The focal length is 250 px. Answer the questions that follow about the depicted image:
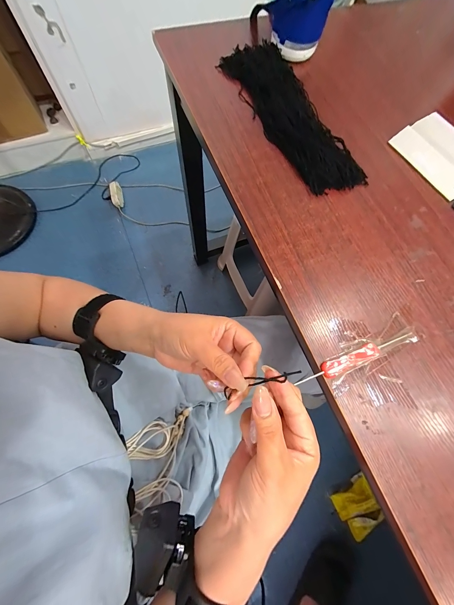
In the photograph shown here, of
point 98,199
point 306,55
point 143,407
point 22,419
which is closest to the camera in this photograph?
point 22,419

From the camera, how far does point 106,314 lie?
0.264m

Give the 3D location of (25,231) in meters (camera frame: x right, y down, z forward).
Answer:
(-0.960, -0.340, 1.181)

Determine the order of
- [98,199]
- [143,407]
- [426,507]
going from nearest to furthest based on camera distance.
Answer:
1. [426,507]
2. [143,407]
3. [98,199]

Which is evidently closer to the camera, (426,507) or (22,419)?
(22,419)

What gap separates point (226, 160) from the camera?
14.08 inches

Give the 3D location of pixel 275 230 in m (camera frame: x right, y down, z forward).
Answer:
(0.061, -0.091, 0.313)

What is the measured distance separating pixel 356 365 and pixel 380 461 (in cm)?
8.7

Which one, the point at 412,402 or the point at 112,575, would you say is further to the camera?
the point at 412,402

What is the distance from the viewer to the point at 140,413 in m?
0.325

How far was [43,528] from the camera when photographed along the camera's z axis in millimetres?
176

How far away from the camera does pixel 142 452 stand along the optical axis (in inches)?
12.14

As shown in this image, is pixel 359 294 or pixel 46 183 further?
pixel 46 183

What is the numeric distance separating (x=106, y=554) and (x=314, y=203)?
1.334ft

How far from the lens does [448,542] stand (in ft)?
0.698

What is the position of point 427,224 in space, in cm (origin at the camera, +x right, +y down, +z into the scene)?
(26.7, -10.4, 32.9)

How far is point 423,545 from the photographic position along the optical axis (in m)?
0.210

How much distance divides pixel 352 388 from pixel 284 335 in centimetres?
14.9

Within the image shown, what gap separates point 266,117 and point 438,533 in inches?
20.41

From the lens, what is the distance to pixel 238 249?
114.4 cm

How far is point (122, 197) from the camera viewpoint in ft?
3.942

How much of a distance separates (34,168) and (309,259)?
5.163 feet

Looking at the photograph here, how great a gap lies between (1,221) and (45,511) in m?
1.492
